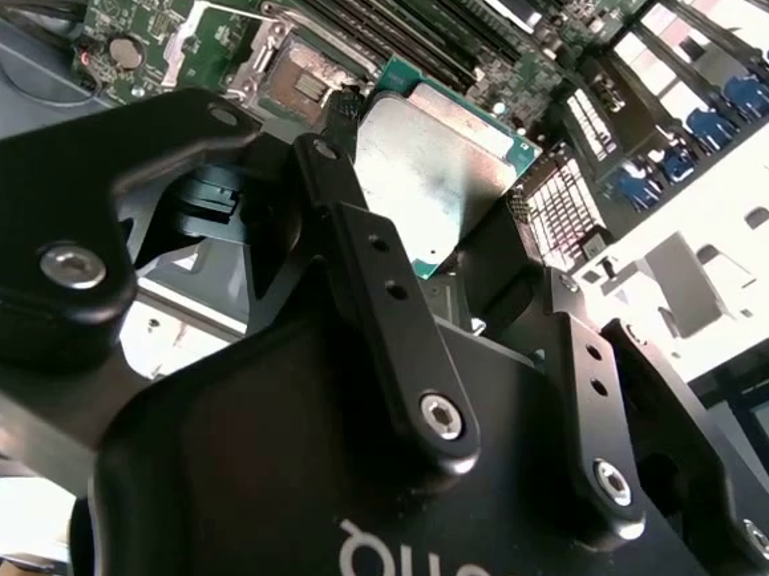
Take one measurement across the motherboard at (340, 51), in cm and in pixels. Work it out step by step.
True size ≈ 32.4 cm
Edge pixels: (79, 51), (583, 51)
Size in pixels = 583 − 79 = 504 px
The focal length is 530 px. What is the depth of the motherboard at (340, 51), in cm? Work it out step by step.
Depth = focal length × true size / size in pixels = 530 × 32.4 / 504 = 34.1 cm
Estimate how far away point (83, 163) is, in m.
0.078
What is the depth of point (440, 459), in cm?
6.5
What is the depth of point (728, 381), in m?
1.624
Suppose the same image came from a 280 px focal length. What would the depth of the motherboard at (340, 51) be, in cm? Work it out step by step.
Depth = focal length × true size / size in pixels = 280 × 32.4 / 504 = 18.0 cm
